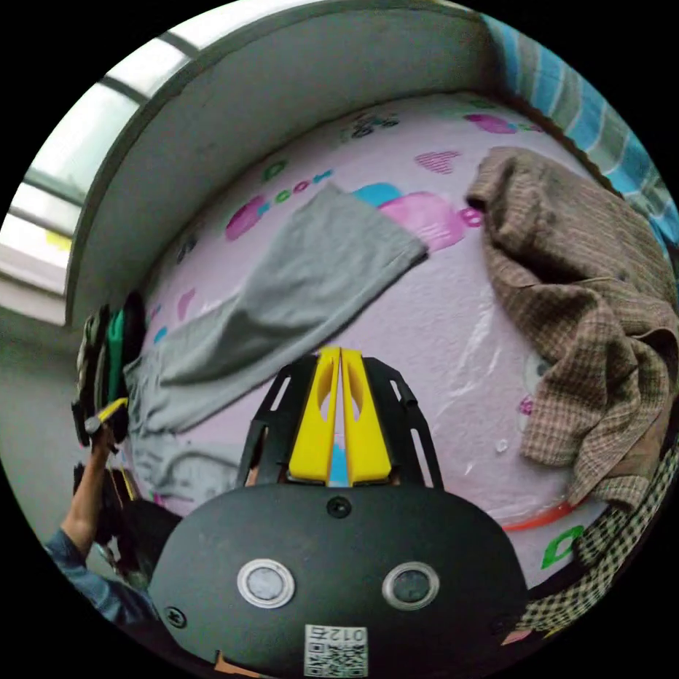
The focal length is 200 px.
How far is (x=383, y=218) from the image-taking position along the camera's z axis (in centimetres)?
32.4

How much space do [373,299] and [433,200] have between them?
0.224m

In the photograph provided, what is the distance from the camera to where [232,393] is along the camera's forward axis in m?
0.367

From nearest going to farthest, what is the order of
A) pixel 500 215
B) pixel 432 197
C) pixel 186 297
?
pixel 500 215, pixel 432 197, pixel 186 297

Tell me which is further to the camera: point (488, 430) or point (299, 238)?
point (299, 238)

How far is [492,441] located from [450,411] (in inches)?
3.02

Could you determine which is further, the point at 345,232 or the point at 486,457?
the point at 345,232

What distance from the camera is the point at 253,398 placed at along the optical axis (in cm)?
35.4

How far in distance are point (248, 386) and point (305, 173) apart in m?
0.546

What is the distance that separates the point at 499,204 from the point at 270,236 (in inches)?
17.48

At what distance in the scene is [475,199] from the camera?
0.635 feet

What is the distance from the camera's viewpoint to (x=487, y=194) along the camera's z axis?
0.174 meters

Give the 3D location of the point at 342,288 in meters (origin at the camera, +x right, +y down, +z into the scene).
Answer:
(0.004, -0.083, 0.328)

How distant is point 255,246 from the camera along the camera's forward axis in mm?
439

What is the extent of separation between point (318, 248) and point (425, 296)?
0.708 feet

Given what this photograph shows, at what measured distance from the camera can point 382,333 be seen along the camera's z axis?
0.952 ft

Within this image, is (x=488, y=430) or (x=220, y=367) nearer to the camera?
(x=488, y=430)

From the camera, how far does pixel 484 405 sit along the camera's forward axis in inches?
8.64

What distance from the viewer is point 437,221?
28.7cm

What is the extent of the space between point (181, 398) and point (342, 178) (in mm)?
654

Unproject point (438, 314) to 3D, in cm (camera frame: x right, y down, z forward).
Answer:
(13.8, -3.6, 26.4)

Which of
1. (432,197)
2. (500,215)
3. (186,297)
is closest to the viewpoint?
(500,215)

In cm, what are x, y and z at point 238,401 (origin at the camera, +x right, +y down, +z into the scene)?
(-20.2, 12.3, 36.5)
